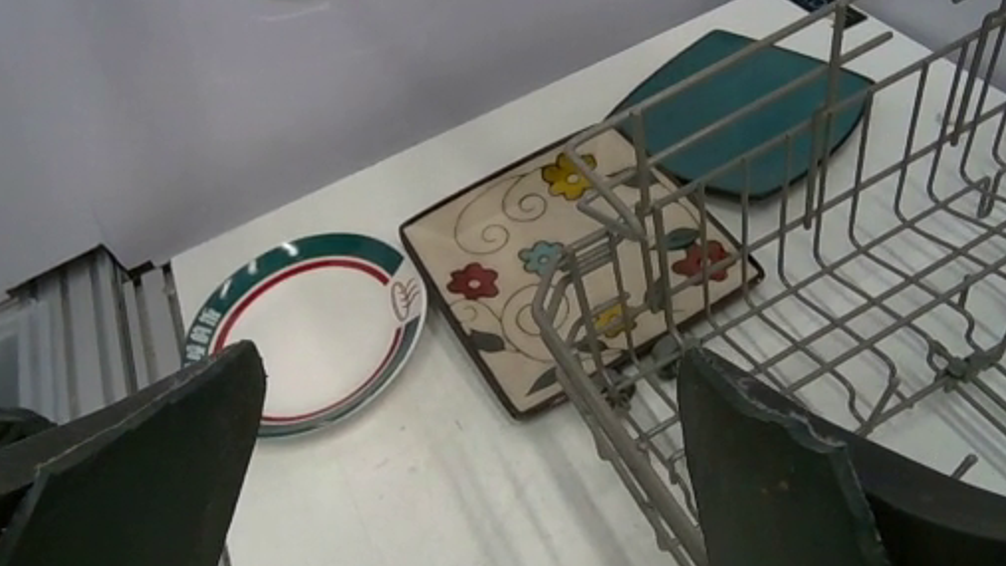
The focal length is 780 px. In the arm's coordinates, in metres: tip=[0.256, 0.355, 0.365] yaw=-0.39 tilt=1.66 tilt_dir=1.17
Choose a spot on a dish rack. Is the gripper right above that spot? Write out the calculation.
Dish rack: pixel (941, 300)
Going straight down, the gripper lands: below the picture
Error right in the picture ≈ 0.219 m
Error up in the picture ≈ 0.223 m
Picture right, in the arm's axes = (cos(yaw), sin(yaw)) = (cos(-0.39), sin(-0.39)) = (0.925, -0.380)
Picture up, in the arm's axes = (-sin(yaw), cos(yaw)) = (0.380, 0.925)
Move = error right * picture right + error up * picture up = 0.219 * (0.925, -0.380) + 0.223 * (0.380, 0.925) = (0.287, 0.123) m
Target = tip + move = (0.256, 0.355) + (0.287, 0.123) = (0.543, 0.478) m
Length of the move = sqrt(0.287^2 + 0.123^2) = 0.312 m
Lined up (within 0.02 m)? 0.312 >= 0.02, so no
